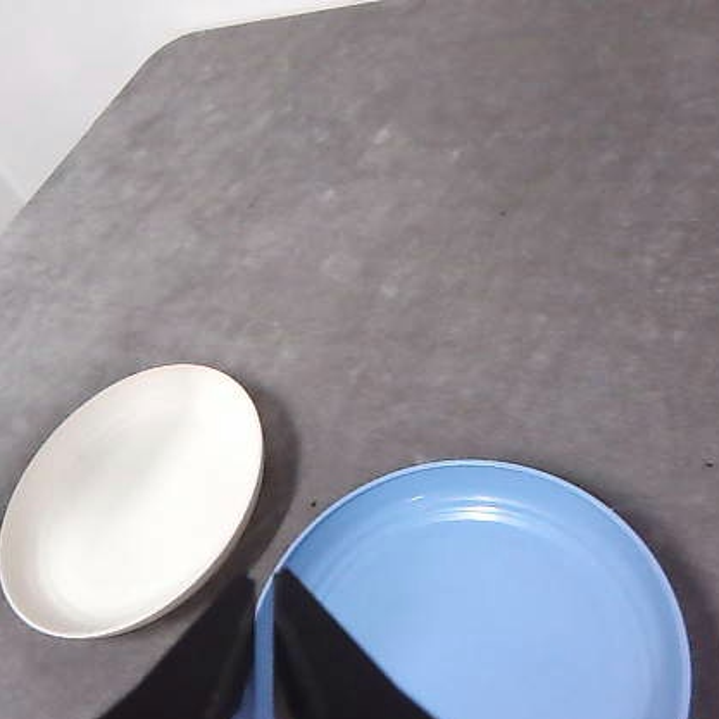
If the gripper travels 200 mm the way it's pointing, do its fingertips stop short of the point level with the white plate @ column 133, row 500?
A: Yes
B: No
A
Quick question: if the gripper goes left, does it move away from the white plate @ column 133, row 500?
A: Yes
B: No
B
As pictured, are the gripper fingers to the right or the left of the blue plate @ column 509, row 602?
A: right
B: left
B
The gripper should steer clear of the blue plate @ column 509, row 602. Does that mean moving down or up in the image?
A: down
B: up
B
